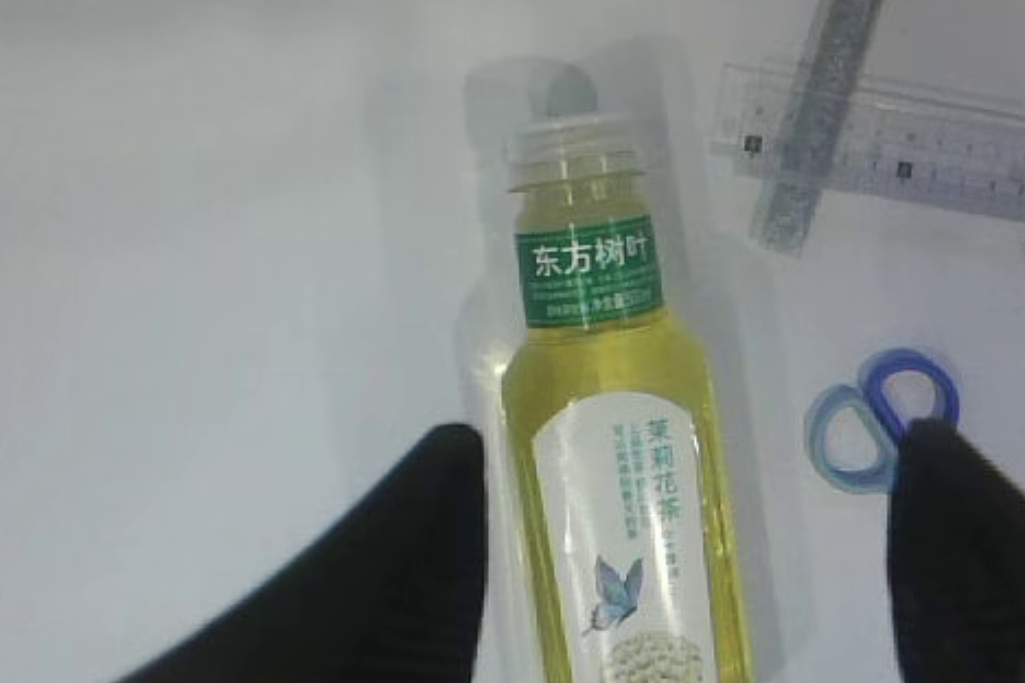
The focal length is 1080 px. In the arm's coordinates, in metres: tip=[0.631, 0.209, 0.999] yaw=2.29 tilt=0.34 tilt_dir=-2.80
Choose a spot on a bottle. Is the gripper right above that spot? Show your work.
Bottle: pixel (607, 386)
Spot straight below the gripper: (593, 296)
Offset right in the image ≈ 0.003 m
Offset up in the image ≈ -0.024 m
Image right, in the arm's axes = (cos(yaw), sin(yaw)) = (cos(2.29), sin(2.29)) = (-0.659, 0.752)
Image up, in the arm's axes = (-sin(yaw), cos(yaw)) = (-0.752, -0.659)
Move = offset right × image right + offset up × image up = 0.003 × (-0.659, 0.752) + (-0.024) × (-0.752, -0.659) = (0.016, 0.018) m
New position = tip + move = (0.631, 0.209) + (0.016, 0.018) = (0.647, 0.227) m
Distance to move = √(0.016² + 0.018²) = 0.024 m
Lined up (within 0.02 m)? 0.024 ≥ 0.02, so no
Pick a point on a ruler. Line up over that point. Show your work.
Ruler: pixel (966, 152)
Spot straight below the gripper: (593, 296)
Offset right in the image ≈ 0.128 m
Offset up in the image ≈ 0.041 m
Image right, in the arm's axes = (cos(yaw), sin(yaw)) = (cos(2.29), sin(2.29)) = (-0.659, 0.752)
Image up, in the arm's axes = (-sin(yaw), cos(yaw)) = (-0.752, -0.659)
Move = offset right × image right + offset up × image up = 0.128 × (-0.659, 0.752) + 0.041 × (-0.752, -0.659) = (-0.115, 0.069) m
New position = tip + move = (0.631, 0.209) + (-0.115, 0.069) = (0.516, 0.278) m
Distance to move = √((-0.115)² + 0.069²) = 0.134 m
Lined up before moving (within 0.02 m)? 0.134 ≥ 0.02, so no
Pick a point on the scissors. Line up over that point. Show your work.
Scissors: pixel (870, 401)
Spot straight below the gripper: (593, 296)
Offset right in the image ≈ 0.095 m
Offset up in the image ≈ -0.042 m
Image right, in the arm's axes = (cos(yaw), sin(yaw)) = (cos(2.29), sin(2.29)) = (-0.659, 0.752)
Image up, in the arm's axes = (-sin(yaw), cos(yaw)) = (-0.752, -0.659)
Move = offset right × image right + offset up × image up = 0.095 × (-0.659, 0.752) + (-0.042) × (-0.752, -0.659) = (-0.031, 0.099) m
New position = tip + move = (0.631, 0.209) + (-0.031, 0.099) = (0.600, 0.308) m
Distance to move = √((-0.031)² + 0.099²) = 0.104 m
Lined up before moving (within 0.02 m)? 0.104 ≥ 0.02, so no
